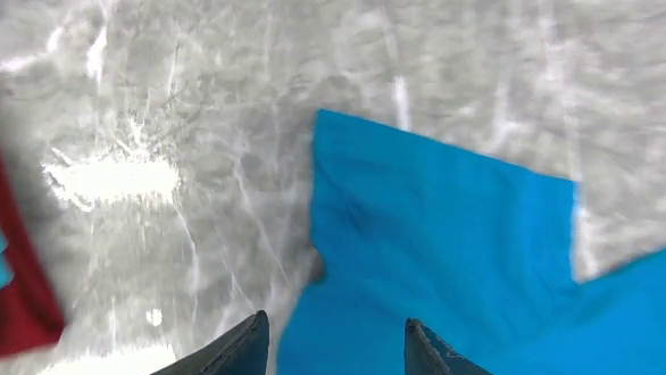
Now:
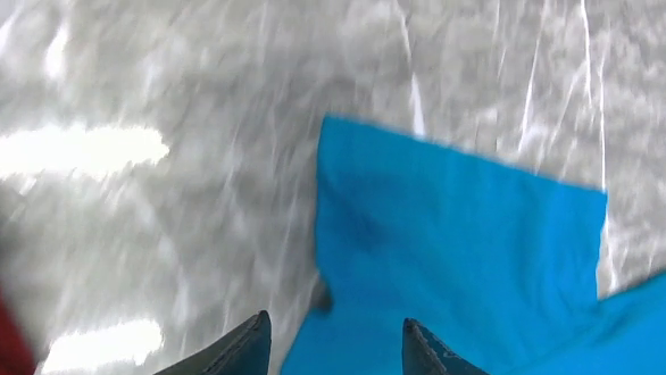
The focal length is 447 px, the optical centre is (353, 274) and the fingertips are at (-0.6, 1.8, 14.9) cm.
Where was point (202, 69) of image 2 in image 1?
[216, 69]
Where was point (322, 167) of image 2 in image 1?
[318, 154]
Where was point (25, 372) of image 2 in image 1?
[55, 327]
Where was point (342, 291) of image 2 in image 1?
[338, 267]
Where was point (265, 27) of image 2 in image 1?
[270, 33]
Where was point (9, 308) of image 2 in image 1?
[44, 269]
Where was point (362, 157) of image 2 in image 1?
[354, 147]
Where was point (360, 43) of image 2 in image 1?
[351, 48]
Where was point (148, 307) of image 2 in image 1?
[164, 275]
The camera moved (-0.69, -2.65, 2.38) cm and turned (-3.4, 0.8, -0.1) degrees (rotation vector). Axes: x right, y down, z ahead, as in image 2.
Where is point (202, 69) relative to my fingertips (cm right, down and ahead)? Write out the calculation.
Same point in image 1: (216, 69)
Lens distortion: small
Without the rotation = (216, 69) rotated by (3.4, -0.8, 0.1) degrees = (205, 35)
Shift in y = 35 − 69 = -34 px
Pixels from centre = 35 − 274 = -239 px
Depth = (focal length × move down − pixels from centre × move ahead) / shift = (447 × (-2.65) − (-239) × 2.38) / (-34) = (-1184.55 − (-568.82)) / (-34) = -615.73 / (-34) = 18.1 cm
Right of the camera = (x − centre x) × depth / focal length = (202 − 353) × 18.1 / 447 = -6.1 cm
Down from the camera = (y − centre y) × depth / focal length = (69 − 274) × 18.1 / 447 = -8.3 cm
Offset = (right, down, depth) − fingertips = (-6.1, -8.3, 18.1) − (-0.6, 1.8, 14.9) = (-5.5, -10.1, 3.2) cm
Would closing now pinch that exact spot? no
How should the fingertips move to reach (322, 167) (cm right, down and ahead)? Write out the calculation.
Same point in image 1: (318, 154)
Lens distortion: small
Without the rotation = (318, 154) rotated by (3.4, -0.8, 0.1) degrees = (311, 125)
Shift in y = 125 − 167 = -42 px
Pixels from centre = 125 − 274 = -149 px
Depth = (focal length × move down − pixels from centre × move ahead) / shift = (447 × (-2.65) − (-149) × 2.38) / (-42) = (-1184.55 − (-354.62)) / (-42) = -829.93 / (-42) = 19.8 cm
Right of the camera = (x − centre x) × depth / focal length = (322 − 353) × 19.8 / 447 = -1.4 cm
Down from the camera = (y − centre y) × depth / focal length = (167 − 274) × 19.8 / 447 = -4.7 cm
Offset = (right, down, depth) − fingertips = (-1.4, -4.7, 19.8) − (-0.6, 1.8, 14.9) = (-0.8, -6.5, 4.9) cm
Would closing now pinch that exact spot? no
